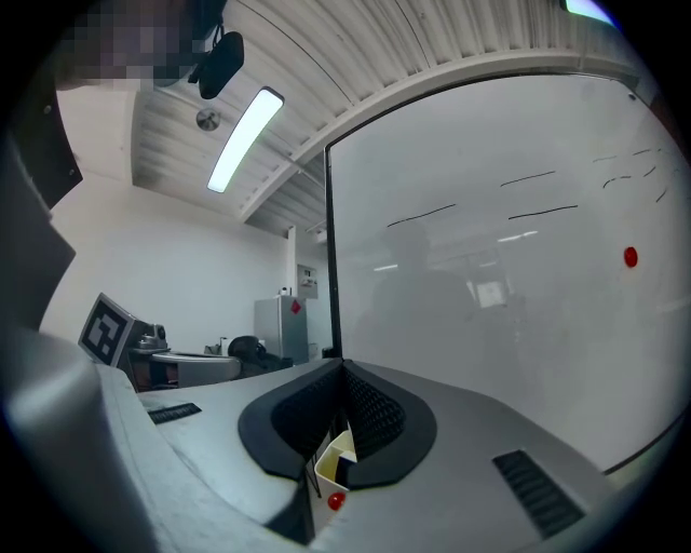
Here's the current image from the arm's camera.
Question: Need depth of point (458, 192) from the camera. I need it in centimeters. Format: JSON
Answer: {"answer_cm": 23.3}

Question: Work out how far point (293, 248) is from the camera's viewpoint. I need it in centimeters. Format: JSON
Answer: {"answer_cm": 321.7}

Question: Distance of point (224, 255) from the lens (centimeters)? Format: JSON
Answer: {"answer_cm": 230.7}

